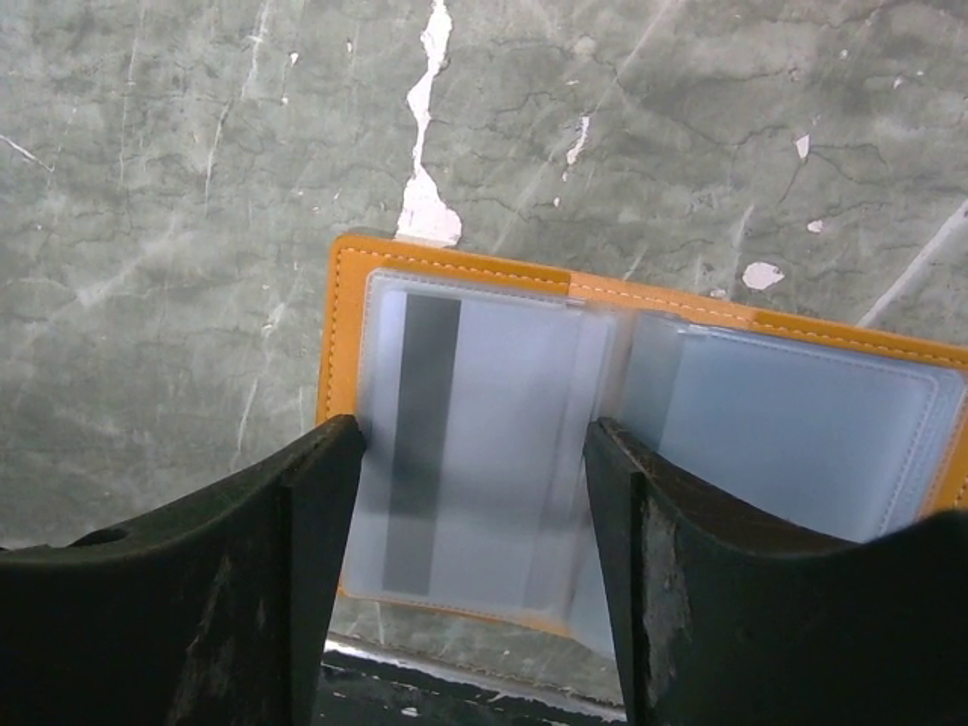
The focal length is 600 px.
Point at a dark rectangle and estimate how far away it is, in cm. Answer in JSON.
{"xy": [431, 321], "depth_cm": 14.0}
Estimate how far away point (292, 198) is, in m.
0.145
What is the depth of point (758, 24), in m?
0.122
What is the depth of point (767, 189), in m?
0.131
